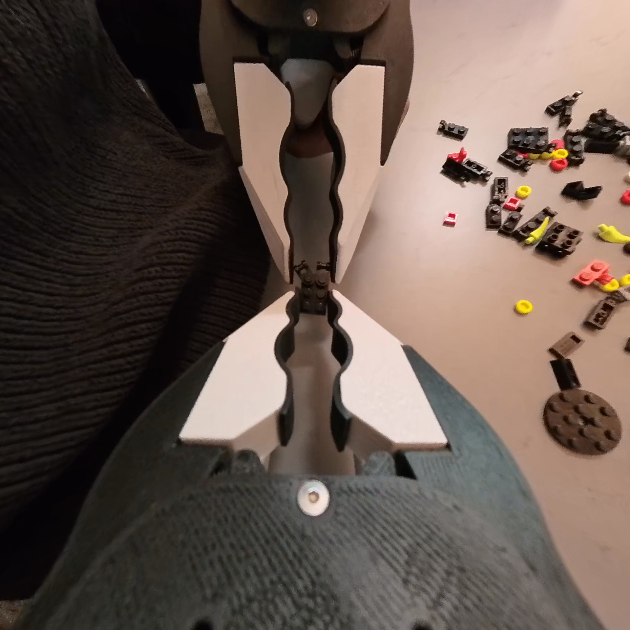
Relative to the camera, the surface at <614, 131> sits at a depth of 0.181 m.
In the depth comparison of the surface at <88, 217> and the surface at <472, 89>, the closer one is the surface at <88, 217>.
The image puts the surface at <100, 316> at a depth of 0.119 m.
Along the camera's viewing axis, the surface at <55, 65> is 0.127 m out.
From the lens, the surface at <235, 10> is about 0.110 m away.
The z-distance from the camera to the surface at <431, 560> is 0.042 m.
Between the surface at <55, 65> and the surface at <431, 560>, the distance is 0.231 m.
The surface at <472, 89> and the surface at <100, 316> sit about 0.311 m from each other.
